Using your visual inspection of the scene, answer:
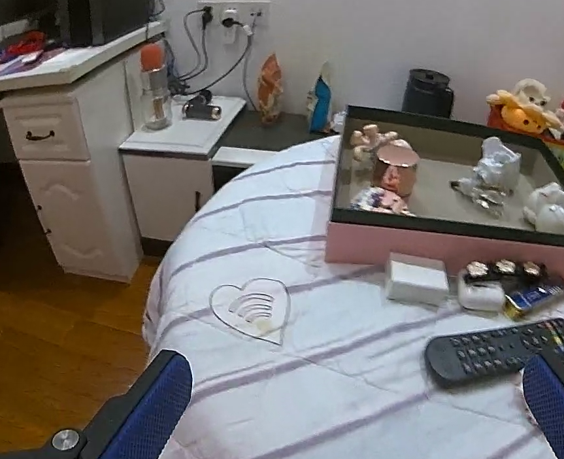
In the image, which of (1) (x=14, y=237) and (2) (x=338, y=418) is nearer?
(2) (x=338, y=418)

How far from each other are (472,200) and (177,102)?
3.749 feet

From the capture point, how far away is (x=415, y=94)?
1.115 m

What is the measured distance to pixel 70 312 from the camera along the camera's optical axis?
1.192m

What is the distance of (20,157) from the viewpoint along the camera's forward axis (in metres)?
1.005

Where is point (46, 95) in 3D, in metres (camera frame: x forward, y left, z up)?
(0.870, 0.622, 0.336)

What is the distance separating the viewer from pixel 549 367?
0.273 feet

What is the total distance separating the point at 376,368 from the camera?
0.893 ft

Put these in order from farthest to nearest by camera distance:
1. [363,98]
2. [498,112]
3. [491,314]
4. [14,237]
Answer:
[14,237], [363,98], [498,112], [491,314]

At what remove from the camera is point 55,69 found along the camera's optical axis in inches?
33.19

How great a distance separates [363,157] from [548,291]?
249 millimetres

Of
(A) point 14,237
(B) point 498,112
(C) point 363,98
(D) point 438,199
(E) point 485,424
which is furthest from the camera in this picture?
(A) point 14,237

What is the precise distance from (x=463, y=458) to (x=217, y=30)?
1343mm

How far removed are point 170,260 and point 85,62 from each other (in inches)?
30.75

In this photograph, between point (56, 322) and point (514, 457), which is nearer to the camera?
point (514, 457)

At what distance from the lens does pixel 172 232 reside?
1.310 m

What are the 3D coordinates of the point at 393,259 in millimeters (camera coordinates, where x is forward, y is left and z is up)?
(333, -95, -25)

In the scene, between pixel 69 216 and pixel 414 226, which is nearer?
pixel 414 226

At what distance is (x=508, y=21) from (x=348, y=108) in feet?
3.108

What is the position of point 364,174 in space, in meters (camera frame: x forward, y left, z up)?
(0.471, -0.097, 0.066)

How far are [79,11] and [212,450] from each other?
3.785ft

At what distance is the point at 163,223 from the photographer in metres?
1.289

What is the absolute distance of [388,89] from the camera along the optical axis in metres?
1.251
